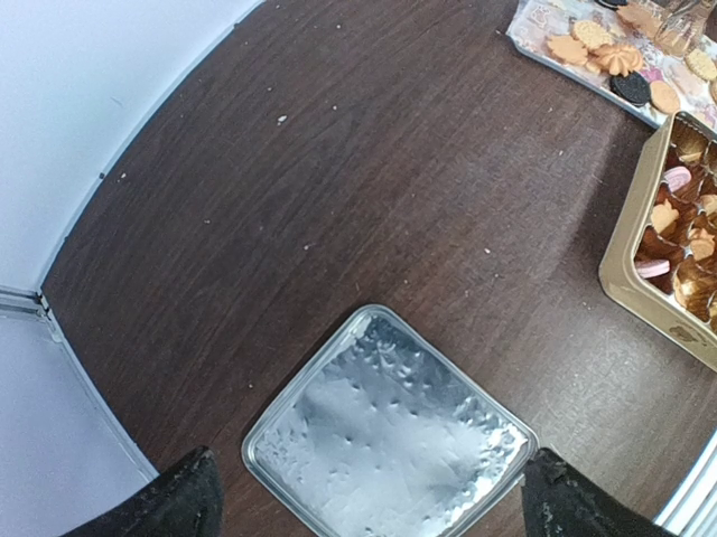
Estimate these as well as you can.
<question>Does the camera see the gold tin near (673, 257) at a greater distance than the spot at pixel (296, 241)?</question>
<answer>No.</answer>
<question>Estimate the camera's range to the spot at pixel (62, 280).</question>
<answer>37.6 cm.</answer>
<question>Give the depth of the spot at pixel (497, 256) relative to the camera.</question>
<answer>29.5 cm.</answer>
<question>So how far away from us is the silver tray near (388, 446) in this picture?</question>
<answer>28.1 cm.</answer>
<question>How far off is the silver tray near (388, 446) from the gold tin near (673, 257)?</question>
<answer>27.4 cm.</answer>
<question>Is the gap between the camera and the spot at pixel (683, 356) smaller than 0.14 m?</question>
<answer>No.</answer>
